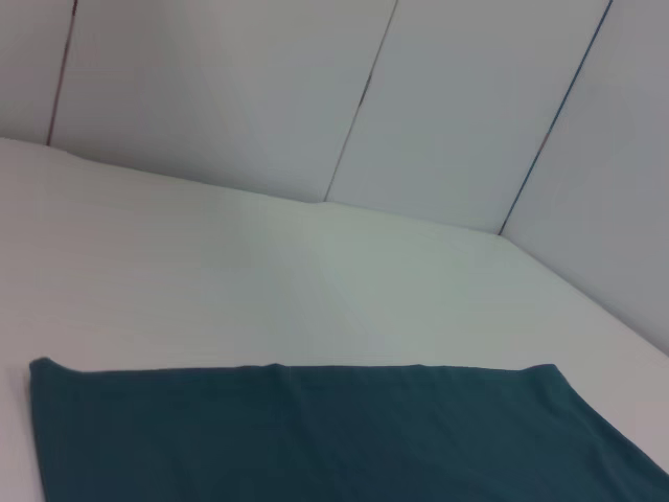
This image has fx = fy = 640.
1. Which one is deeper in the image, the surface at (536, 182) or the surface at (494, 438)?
surface at (536, 182)
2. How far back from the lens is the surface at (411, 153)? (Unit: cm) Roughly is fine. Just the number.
101
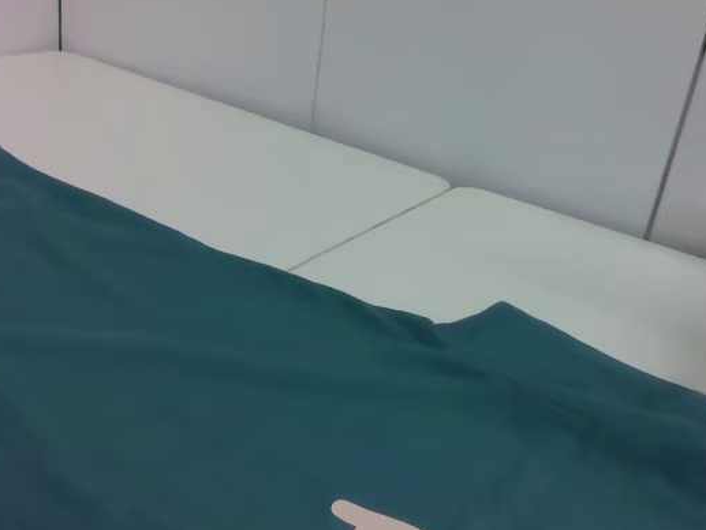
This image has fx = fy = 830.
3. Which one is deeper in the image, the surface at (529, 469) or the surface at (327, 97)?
surface at (327, 97)
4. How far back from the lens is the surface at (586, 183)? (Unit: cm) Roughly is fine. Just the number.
81
